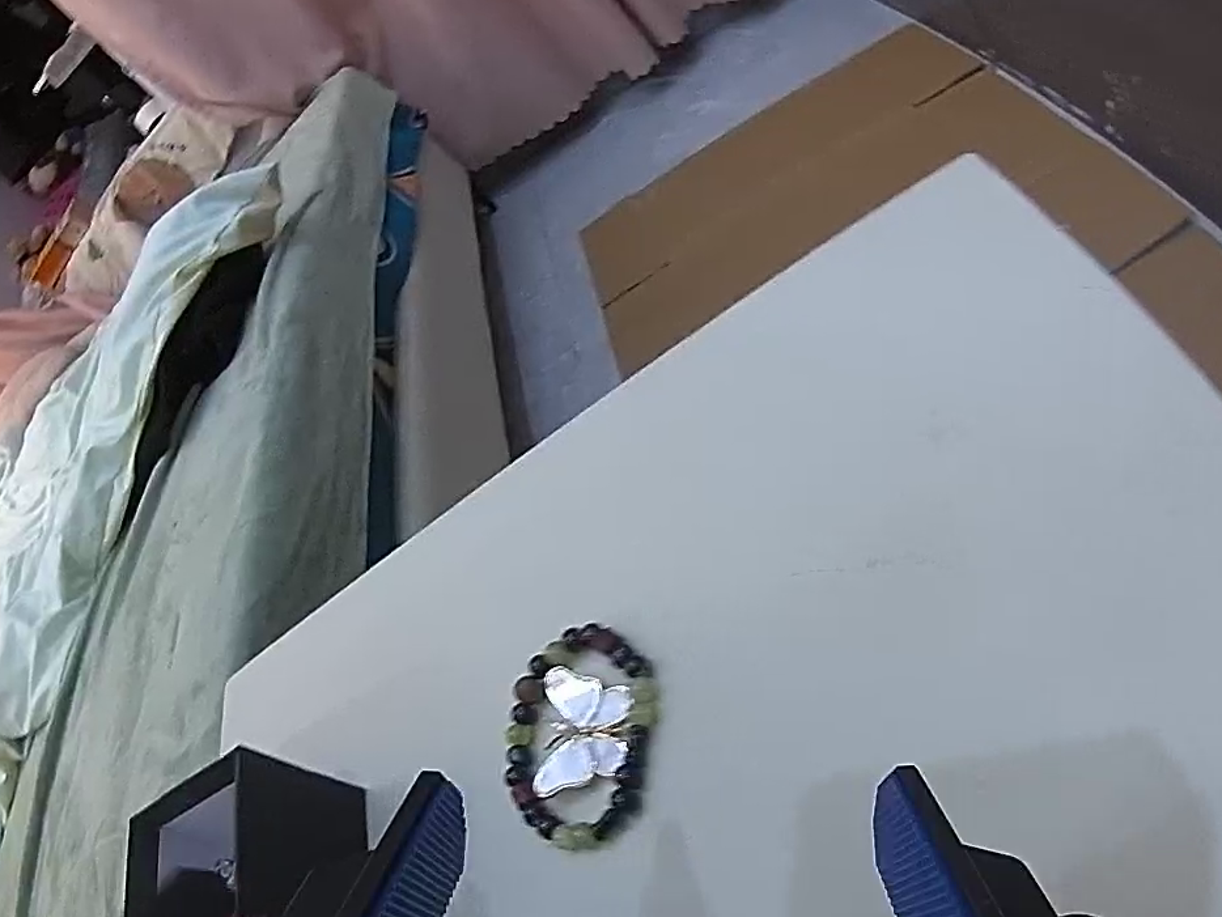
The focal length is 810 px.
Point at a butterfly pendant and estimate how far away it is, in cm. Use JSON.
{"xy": [586, 747], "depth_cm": 24.4}
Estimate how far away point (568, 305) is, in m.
1.21
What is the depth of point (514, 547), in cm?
30.5
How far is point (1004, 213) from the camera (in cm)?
23.2
